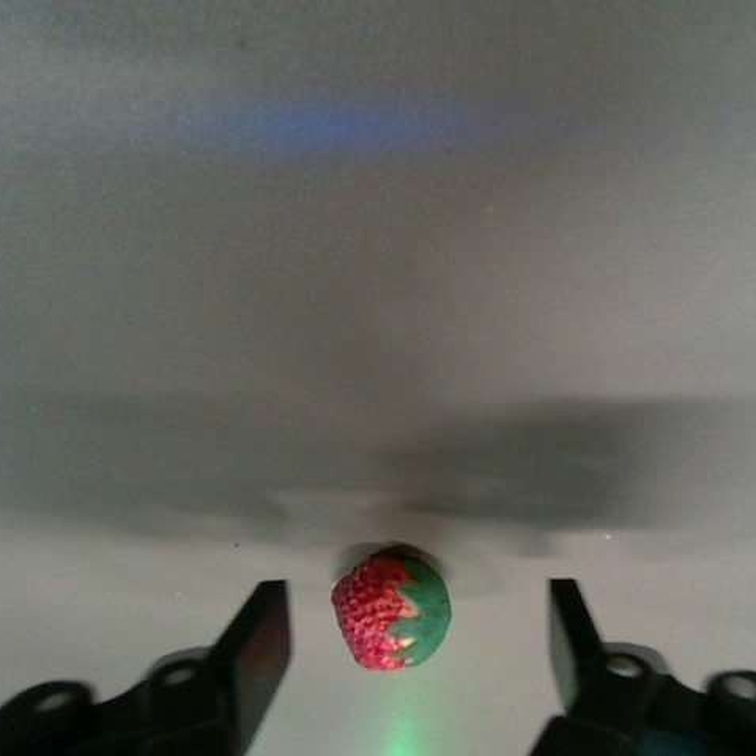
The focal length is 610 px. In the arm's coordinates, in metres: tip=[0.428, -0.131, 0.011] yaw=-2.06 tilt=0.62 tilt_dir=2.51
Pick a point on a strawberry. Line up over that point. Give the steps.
Strawberry: at (394, 610)
Going straight down, the gripper lands at: (427, 539)
Gap right in the picture ≈ -0.007 m
Gap up in the picture ≈ -0.006 m
Picture right, in the arm's axes = (cos(yaw), sin(yaw)) = (cos(-2.06), sin(-2.06)) = (-0.470, -0.883)
Picture up, in the arm's axes = (-sin(yaw), cos(yaw)) = (0.883, -0.470)
Move = gap right × picture right + gap up × picture up = -0.007 × (-0.470, -0.883) + (-0.006) × (0.883, -0.470) = (-0.002, 0.009) m
Goal = tip + move = (0.428, -0.131) + (-0.002, 0.009) = (0.426, -0.122) m
Length of the move = √((-0.002)² + 0.009²) = 0.009 m
Lined up before moving (within 0.02 m)? 0.009 < 0.02, so yes
